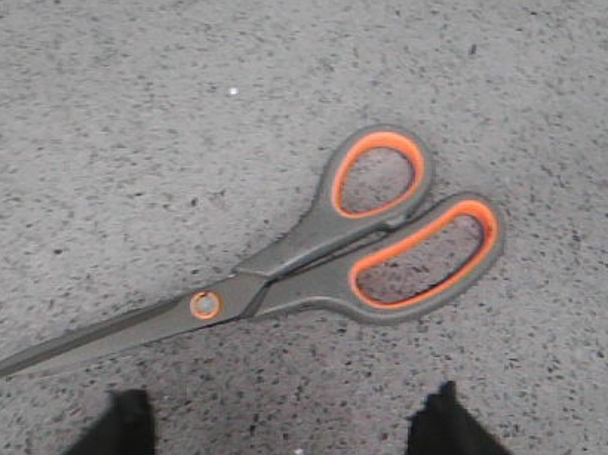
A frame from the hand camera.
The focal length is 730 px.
Measured from the camera, the spot at (152, 22) is 12 inches away.
From where the picture was taken, the spot at (46, 128) is about 12 inches away.
Measured from the camera, the spot at (60, 91) is 12 inches away.
Along the camera's viewing axis, the spot at (350, 183) is 12 inches out.
The spot at (36, 83) has a depth from the camera of 12 inches.
The segment joining the spot at (60, 91) and the spot at (350, 183) has a length of 5 inches.
Along the camera's viewing axis, the spot at (607, 202) is 12 inches out.
